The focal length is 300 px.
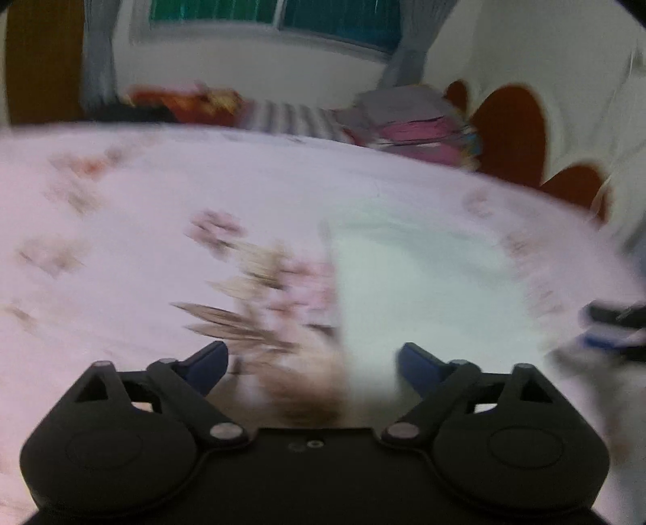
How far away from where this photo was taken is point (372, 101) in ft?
4.505

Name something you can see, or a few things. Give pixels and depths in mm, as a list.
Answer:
- pink floral bedspread [141, 242]: 221 mm
- red headboard [509, 133]: 1083 mm
- striped pillow [291, 117]: 1374 mm
- white fluffy garment [428, 283]: 263 mm

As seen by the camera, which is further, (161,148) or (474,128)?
(474,128)

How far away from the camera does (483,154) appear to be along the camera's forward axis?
1.263 m

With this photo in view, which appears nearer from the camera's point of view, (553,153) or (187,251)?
(187,251)

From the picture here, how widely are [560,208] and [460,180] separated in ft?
1.325

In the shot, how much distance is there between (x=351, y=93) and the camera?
5.276 ft

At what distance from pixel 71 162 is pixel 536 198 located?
91.8 cm

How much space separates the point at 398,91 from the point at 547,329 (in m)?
1.527

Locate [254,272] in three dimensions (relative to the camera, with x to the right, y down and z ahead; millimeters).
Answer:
(-47, 0, 228)

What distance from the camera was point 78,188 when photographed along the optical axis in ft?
0.819

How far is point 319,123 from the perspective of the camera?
54.38 inches

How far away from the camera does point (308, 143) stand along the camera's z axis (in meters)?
0.442

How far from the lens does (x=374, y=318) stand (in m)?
0.221

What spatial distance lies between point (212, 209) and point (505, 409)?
0.278 metres

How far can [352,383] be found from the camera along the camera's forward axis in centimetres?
18.0

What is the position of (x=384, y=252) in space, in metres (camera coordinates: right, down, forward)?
(0.065, -0.020, 0.281)

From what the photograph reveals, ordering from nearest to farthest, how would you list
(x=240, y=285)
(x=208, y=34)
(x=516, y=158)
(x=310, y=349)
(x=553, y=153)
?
(x=310, y=349)
(x=240, y=285)
(x=553, y=153)
(x=516, y=158)
(x=208, y=34)
